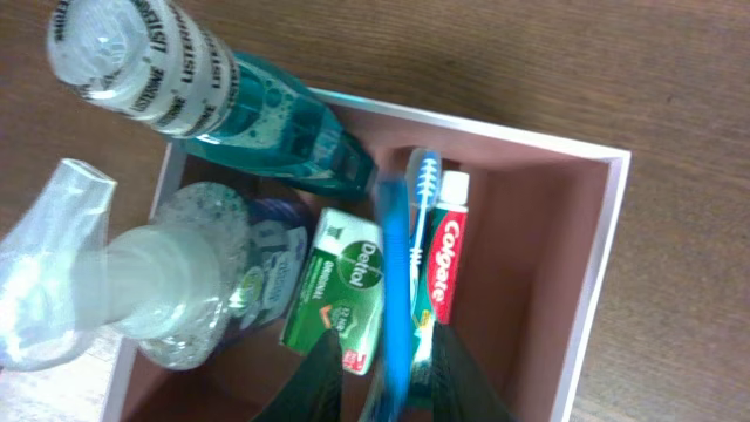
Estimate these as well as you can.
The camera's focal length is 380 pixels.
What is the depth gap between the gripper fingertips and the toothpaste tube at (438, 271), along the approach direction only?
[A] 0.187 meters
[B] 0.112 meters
B

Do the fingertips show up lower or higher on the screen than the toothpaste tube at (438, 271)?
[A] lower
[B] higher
A

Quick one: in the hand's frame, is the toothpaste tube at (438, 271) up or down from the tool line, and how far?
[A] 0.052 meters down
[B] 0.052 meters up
A

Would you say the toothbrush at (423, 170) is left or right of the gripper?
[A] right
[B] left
A

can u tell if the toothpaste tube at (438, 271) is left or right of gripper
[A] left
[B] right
B

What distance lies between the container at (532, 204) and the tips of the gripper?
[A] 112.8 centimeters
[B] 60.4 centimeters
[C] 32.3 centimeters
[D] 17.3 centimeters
D

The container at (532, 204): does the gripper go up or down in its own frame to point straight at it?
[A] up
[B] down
B

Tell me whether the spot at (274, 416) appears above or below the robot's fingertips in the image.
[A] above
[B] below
B

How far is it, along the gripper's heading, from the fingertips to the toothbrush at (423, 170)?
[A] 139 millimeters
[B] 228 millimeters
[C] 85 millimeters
A

